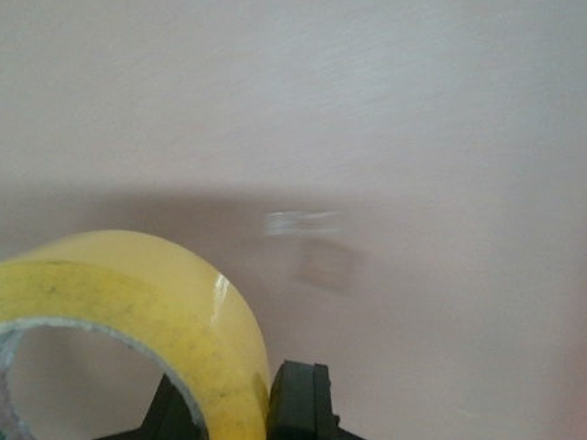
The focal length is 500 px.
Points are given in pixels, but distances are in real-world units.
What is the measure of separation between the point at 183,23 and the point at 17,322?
0.15m

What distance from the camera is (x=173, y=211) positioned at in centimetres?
23.4

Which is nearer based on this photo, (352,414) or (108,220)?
(108,220)

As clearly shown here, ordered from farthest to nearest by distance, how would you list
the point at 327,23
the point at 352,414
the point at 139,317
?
the point at 352,414, the point at 327,23, the point at 139,317

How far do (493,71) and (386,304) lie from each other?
119 mm

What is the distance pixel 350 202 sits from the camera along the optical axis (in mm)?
237

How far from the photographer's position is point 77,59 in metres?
0.22

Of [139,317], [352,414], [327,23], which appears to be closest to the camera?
[139,317]

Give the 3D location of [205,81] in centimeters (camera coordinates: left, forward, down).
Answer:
(4.0, 22.6, -6.3)

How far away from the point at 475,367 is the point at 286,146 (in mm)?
146

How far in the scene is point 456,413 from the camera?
0.26 m

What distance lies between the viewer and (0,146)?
0.741 feet

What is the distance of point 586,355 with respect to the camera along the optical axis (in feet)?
0.83

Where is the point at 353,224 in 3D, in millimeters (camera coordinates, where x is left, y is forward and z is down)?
(-28, 239, 2)

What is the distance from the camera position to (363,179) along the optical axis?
236 millimetres

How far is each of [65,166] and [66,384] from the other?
0.11m

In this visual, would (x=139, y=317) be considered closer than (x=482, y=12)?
Yes

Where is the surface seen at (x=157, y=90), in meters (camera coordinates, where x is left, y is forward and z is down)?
(0.062, 0.225, -0.059)

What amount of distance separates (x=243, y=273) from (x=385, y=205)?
0.246 ft

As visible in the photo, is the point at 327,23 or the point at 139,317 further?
the point at 327,23

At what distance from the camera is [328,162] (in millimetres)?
234

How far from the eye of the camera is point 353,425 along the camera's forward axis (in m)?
0.25

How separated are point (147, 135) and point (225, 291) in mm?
106
